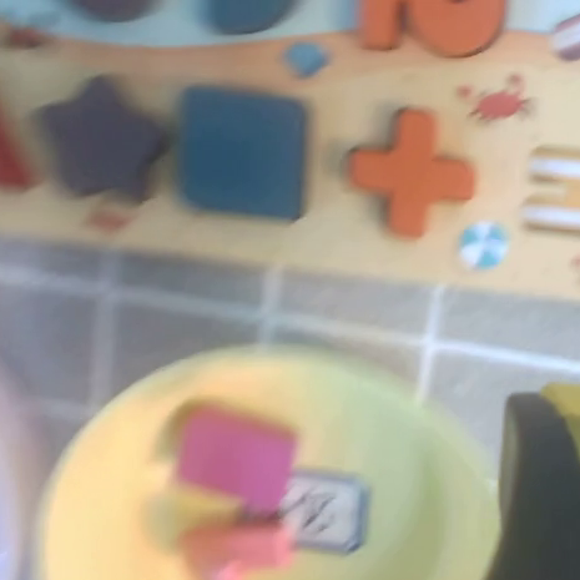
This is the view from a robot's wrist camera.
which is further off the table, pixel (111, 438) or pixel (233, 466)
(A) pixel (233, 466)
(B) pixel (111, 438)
B
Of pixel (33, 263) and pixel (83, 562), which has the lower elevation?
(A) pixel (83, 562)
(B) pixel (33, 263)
B
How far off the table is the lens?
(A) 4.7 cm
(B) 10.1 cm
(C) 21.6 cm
C
